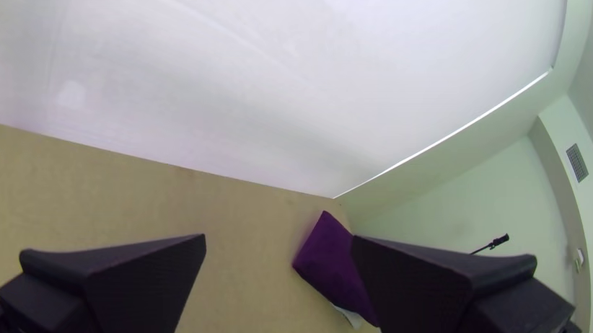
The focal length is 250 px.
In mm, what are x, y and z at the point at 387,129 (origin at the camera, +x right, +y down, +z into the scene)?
(308, -126, 796)

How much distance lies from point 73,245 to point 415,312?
1.268 feet

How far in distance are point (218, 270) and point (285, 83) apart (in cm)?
39.5

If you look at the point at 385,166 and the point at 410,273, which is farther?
the point at 385,166

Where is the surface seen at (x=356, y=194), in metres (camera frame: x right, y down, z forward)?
(0.328, 0.148, 1.322)

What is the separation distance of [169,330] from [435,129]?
1.051 meters

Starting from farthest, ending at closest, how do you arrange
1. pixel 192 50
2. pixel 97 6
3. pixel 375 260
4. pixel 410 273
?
pixel 192 50 → pixel 97 6 → pixel 375 260 → pixel 410 273

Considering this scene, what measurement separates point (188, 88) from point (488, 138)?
1527mm

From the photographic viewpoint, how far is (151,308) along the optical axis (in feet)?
0.184

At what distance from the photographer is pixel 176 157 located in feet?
1.987

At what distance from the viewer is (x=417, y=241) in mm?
1833

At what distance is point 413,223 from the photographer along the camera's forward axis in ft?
6.189

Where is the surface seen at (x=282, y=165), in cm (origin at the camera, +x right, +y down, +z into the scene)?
(-4.6, -0.4, 81.7)

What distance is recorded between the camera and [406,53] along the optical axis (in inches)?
19.93

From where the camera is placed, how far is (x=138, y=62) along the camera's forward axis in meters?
0.341

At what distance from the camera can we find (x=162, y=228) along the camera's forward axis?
1.184ft

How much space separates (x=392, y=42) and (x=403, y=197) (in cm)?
147.2

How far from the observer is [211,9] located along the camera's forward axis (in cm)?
31.3

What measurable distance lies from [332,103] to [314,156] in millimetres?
255

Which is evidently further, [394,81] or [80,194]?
[394,81]

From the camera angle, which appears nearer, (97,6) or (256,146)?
(97,6)

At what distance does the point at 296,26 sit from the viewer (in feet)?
1.277

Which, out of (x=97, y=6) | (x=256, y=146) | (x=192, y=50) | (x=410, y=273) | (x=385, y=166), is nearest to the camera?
(x=410, y=273)
